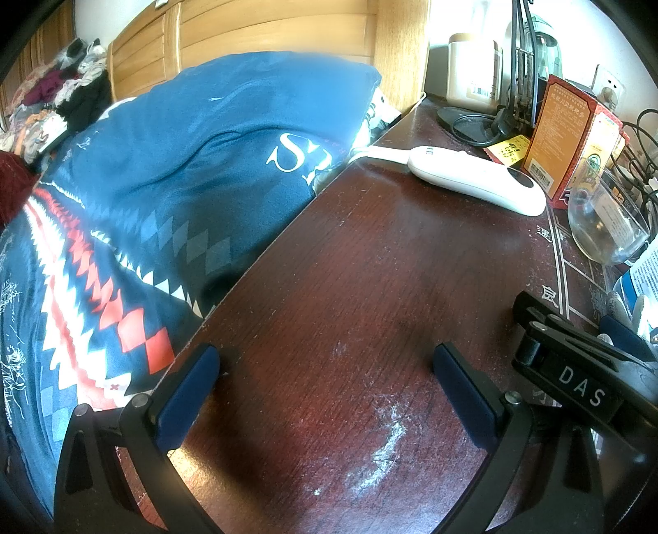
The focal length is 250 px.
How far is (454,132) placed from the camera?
0.859 feet

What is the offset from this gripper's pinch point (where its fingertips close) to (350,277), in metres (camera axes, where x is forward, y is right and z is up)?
(0.013, 0.013, 0.034)

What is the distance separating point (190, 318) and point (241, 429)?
10.5cm

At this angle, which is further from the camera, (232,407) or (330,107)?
(330,107)

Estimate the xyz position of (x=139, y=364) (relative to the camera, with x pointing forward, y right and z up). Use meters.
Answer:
(0.160, -0.158, -0.075)

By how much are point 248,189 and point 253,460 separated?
18.9cm

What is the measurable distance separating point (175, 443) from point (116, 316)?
0.18 metres

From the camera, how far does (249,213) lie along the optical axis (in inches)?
7.28

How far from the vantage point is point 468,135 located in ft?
0.82

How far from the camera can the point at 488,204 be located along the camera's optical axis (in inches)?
7.09

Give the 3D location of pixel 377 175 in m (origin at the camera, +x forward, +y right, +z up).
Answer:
(0.201, 0.043, 0.085)

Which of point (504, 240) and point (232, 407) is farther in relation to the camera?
point (504, 240)

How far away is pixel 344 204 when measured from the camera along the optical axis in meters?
0.18

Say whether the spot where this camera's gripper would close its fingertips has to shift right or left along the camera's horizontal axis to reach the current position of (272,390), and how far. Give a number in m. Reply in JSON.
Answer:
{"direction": "left", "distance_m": 0.026}

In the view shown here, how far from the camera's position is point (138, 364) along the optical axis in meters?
0.16

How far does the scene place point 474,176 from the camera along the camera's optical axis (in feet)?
0.54

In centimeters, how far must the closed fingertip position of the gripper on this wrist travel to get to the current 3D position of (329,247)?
5.8

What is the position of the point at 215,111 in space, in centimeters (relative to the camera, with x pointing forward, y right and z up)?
(20.9, -11.9, 17.4)

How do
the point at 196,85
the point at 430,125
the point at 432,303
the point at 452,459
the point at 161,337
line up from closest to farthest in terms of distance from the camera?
the point at 452,459 < the point at 432,303 < the point at 161,337 < the point at 196,85 < the point at 430,125

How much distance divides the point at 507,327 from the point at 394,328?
7.2cm

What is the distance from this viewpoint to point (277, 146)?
8.09 inches

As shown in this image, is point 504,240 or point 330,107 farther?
point 330,107

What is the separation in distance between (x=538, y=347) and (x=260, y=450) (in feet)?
0.46

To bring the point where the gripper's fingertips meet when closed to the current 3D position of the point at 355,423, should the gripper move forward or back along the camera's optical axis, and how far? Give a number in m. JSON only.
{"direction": "back", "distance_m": 0.032}

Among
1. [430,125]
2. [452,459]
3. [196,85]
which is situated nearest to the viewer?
[452,459]

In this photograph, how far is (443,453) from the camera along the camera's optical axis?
0.09 meters

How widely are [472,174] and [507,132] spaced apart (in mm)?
181
